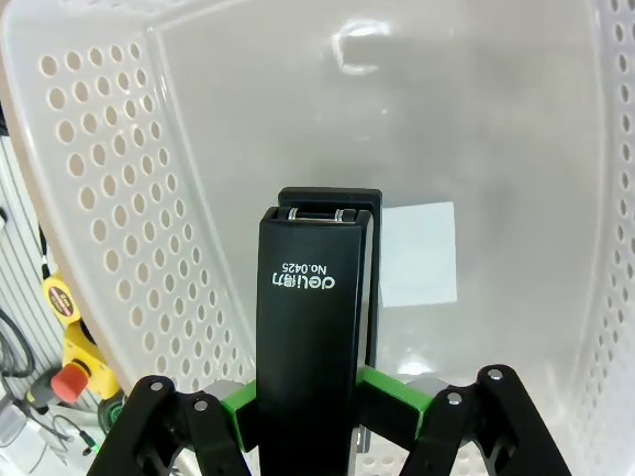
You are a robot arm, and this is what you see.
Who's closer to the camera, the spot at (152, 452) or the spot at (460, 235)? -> the spot at (152, 452)
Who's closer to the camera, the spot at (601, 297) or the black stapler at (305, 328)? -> the black stapler at (305, 328)
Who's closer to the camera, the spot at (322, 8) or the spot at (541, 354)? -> the spot at (322, 8)
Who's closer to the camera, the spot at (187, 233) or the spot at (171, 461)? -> the spot at (171, 461)
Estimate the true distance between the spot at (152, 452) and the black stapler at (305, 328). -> approx. 5.4 cm
